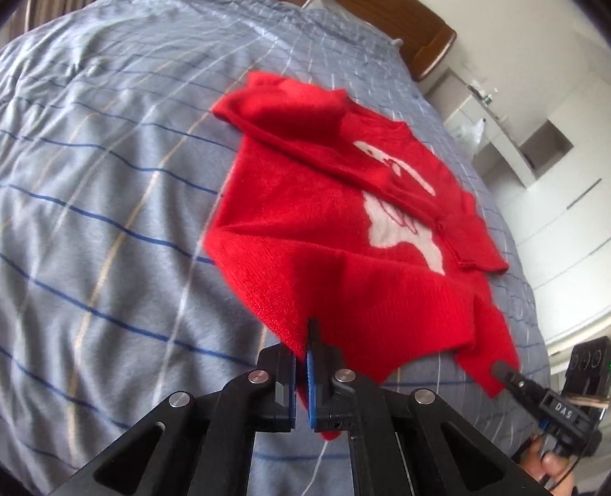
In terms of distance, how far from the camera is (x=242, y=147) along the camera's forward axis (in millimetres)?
197

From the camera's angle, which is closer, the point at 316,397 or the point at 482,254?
the point at 316,397

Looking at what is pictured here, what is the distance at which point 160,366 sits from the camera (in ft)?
0.341

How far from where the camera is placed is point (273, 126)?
0.714 ft

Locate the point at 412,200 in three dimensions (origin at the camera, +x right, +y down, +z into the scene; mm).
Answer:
(122, -55, 271)

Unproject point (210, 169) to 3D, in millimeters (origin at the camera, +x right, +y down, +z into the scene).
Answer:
(-73, -61, 182)

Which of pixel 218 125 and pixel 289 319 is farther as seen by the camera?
pixel 218 125

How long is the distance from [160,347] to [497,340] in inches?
10.84

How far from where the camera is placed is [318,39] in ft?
2.437

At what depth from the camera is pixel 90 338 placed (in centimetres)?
9.1

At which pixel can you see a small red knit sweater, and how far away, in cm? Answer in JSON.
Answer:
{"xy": [322, 217], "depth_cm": 18.2}

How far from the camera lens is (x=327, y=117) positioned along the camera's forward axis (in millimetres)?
241

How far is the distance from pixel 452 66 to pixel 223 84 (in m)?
2.020

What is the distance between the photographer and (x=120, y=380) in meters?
0.091

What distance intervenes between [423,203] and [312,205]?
0.539 feet

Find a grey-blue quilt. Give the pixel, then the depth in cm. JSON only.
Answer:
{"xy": [94, 192], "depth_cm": 12.5}

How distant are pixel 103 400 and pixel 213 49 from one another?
471mm

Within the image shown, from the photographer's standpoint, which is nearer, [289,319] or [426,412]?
[426,412]

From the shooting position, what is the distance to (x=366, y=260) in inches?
6.36

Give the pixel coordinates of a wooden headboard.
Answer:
(426,47)
